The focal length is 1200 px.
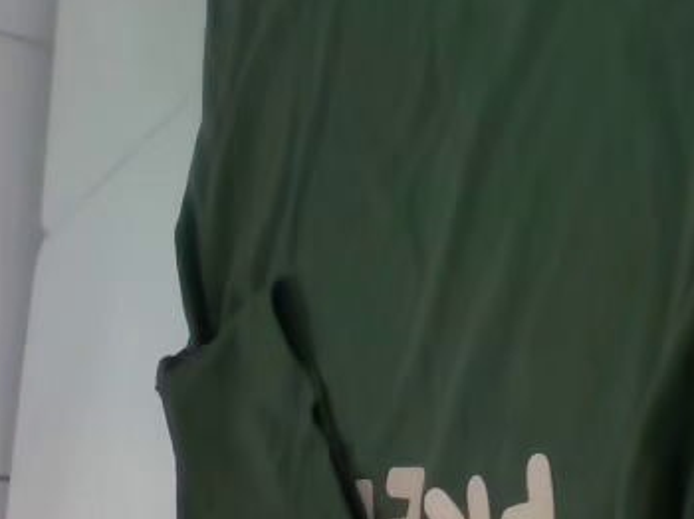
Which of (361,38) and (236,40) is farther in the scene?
(236,40)

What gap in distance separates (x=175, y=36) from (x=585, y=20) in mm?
456

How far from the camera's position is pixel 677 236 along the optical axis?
0.354 m

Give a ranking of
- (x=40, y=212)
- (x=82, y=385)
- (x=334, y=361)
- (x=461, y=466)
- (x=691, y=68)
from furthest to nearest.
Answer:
(x=40, y=212) > (x=82, y=385) > (x=334, y=361) > (x=461, y=466) > (x=691, y=68)

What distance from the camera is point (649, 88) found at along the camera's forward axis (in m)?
0.379

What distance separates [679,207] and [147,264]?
1.605 ft

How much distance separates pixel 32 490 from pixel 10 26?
43.0 cm

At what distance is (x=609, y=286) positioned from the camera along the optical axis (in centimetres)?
37.9

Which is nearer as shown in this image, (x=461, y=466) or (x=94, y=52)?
(x=461, y=466)

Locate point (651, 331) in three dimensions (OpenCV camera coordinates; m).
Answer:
(0.092, 0.022, 0.359)

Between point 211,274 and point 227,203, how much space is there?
0.040 meters

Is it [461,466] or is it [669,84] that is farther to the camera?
[461,466]

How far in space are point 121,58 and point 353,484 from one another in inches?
20.12

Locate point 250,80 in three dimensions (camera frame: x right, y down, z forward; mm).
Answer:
(-53, -100, 673)

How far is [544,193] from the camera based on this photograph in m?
0.419

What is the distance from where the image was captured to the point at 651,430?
342 millimetres

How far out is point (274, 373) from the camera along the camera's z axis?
1.880 ft

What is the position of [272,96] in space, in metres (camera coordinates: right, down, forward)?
(-0.040, -0.088, 0.646)

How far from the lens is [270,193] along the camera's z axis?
0.623m

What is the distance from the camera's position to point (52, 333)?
953 millimetres

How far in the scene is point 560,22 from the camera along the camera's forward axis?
42.8cm

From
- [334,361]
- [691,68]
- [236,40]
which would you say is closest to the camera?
[691,68]

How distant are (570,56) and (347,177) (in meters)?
0.160
